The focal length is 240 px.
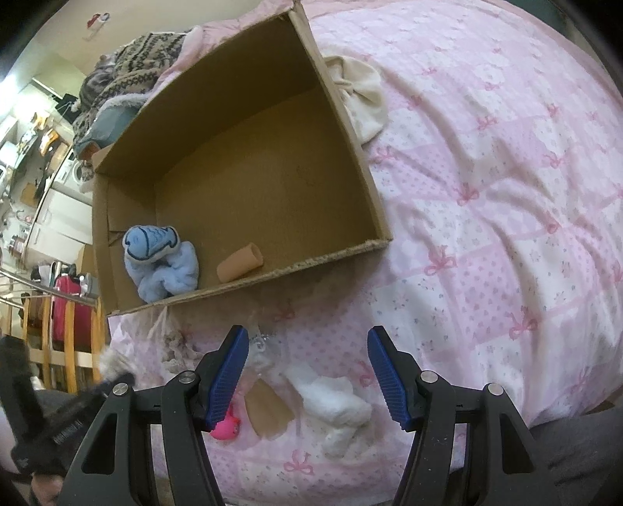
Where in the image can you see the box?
(351, 129)

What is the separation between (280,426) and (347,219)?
178 mm

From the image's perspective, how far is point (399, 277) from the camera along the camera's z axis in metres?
0.162

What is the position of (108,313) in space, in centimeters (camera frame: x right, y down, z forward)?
(-21.9, 4.7, 18.9)

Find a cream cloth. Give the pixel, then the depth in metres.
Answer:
(362, 101), 0.213 metres

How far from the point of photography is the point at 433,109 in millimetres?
192

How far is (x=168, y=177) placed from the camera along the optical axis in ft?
0.879

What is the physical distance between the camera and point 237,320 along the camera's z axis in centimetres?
21.5

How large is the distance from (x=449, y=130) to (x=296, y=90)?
6.28 inches

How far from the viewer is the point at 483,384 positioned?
115 mm

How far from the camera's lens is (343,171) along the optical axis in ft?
0.624

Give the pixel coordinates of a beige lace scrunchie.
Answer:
(175, 350)

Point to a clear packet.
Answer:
(261, 346)

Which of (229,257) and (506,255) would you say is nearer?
(506,255)

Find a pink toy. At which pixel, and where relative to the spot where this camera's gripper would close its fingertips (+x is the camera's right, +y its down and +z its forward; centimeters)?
(226,426), offset (-7.3, 9.8, 3.6)

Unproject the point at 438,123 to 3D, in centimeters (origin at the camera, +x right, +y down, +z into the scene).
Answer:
(13.4, -15.3, 19.0)

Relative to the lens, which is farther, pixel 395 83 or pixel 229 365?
pixel 395 83

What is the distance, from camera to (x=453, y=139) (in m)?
0.179

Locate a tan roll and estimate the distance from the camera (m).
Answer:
(240, 263), 0.214 m

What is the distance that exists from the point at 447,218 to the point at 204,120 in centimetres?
25.2

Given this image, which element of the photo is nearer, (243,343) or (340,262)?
(243,343)

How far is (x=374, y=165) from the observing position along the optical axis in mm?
208

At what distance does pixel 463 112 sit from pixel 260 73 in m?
0.209
